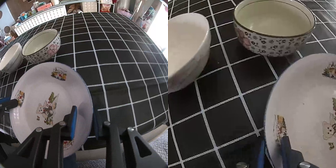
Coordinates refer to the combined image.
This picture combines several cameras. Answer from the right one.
The spot at [300, 88] sits 14.2cm from the camera.
The distance of the flowered bowl located at [273, 28] from the plain white bowl located at [172, 54] is about 15.5cm.
Comparing the spot at [211, 88] and the flowered bowl located at [273, 28], the more distant object is the flowered bowl located at [273, 28].
The estimated distance from the spot at [335, 99] to the spot at [240, 108] is 12.0cm.
